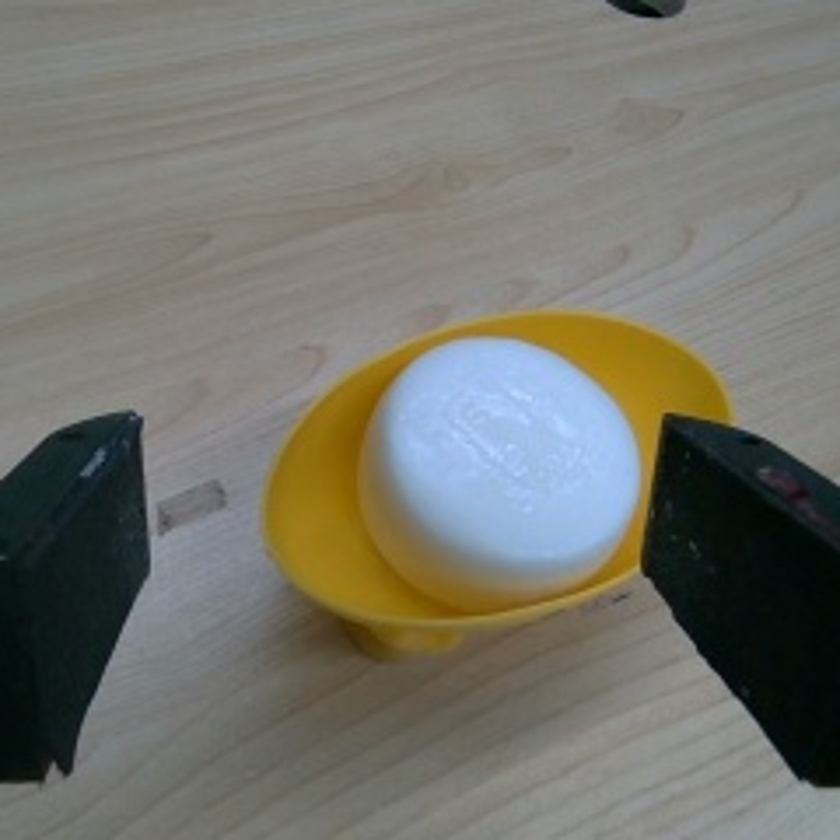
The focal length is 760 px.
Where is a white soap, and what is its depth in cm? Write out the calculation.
Position in the image: (498, 484)
Opposite edges: (399, 378), (594, 573)
Span in pixels = sqrt((594 - 399)^2 + (573 - 378)^2) = 276 px
Physical span: about 6.2 cm
Distance from the camera = focal length * physical span / span in pixels = 760 * 6.2 / 276 = 17.1 cm
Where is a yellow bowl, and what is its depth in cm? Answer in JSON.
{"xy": [652, 376], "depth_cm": 20.7}
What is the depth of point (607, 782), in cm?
19.8
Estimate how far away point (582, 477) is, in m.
0.171
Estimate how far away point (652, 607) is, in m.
0.224
